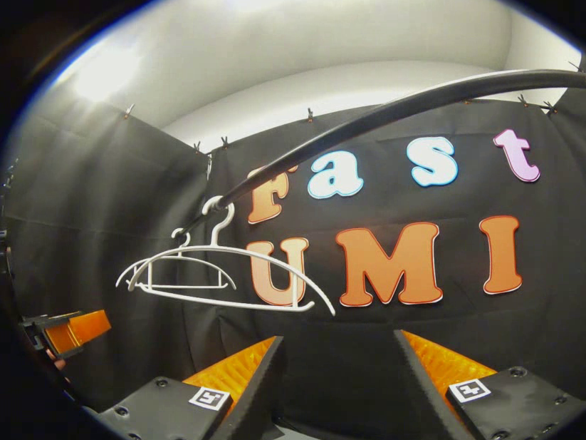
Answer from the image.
- what is distance between the surface at column 238, row 152 and the black rail at column 401, row 109
No need to be exact. Reply in plain English.
- The distance from the surface at column 238, row 152 to the black rail at column 401, row 109 is 125 centimeters.
- Please tell me the depth of the black rail at column 401, row 109 as seen from the camera. No need to be exact. Reply in plain English.
- As far as I can tell, the black rail at column 401, row 109 is 15 centimeters from the camera.
- Of the two, the surface at column 159, row 207 and the surface at column 206, row 140, which is closest to the camera? Reply in plain English.
- Comparing how far the surface at column 159, row 207 and the surface at column 206, row 140 are from the camera, the nearer is the surface at column 159, row 207.
- What distance separates the surface at column 427, row 167 from the surface at column 206, row 140? No need to be exact. Reply in plain English.
- Straight-line distance, the surface at column 427, row 167 to the surface at column 206, row 140: 181 centimeters.
